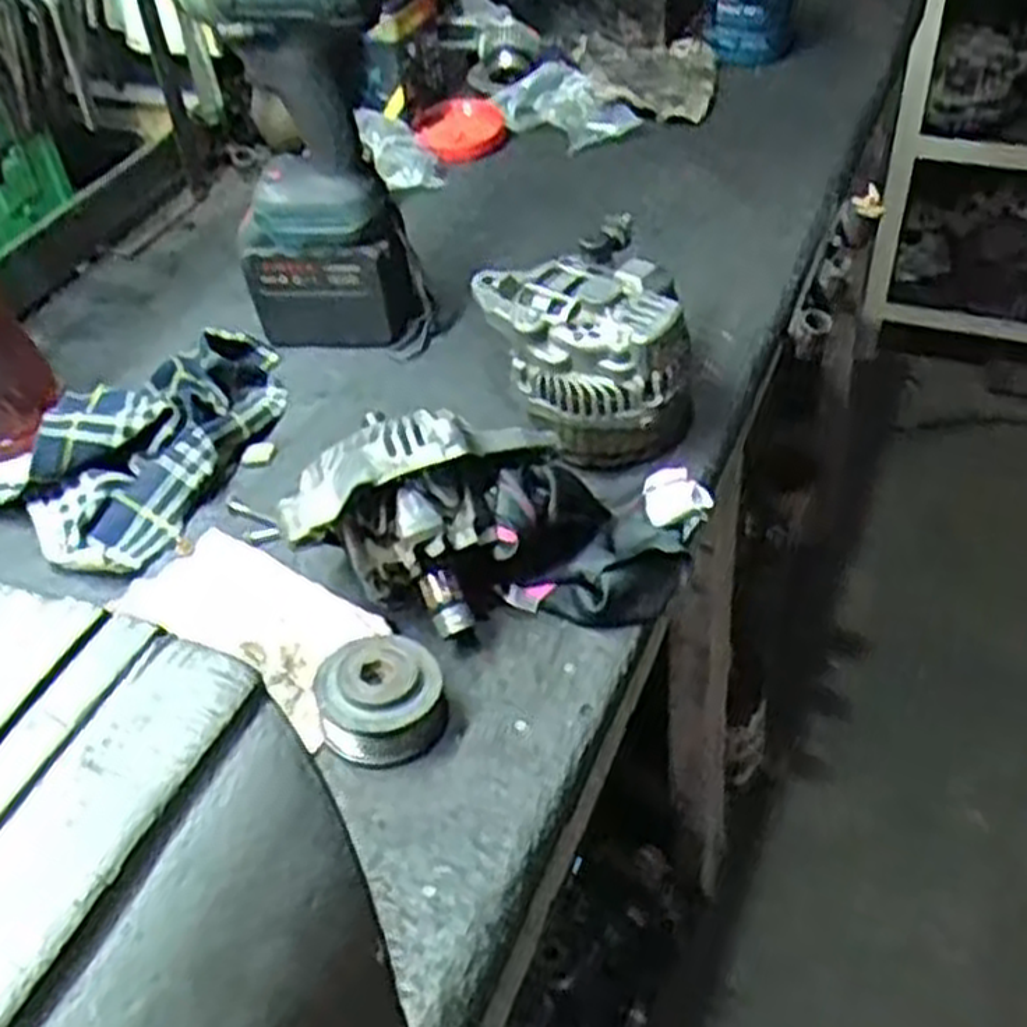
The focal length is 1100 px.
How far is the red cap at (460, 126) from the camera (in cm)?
109.1
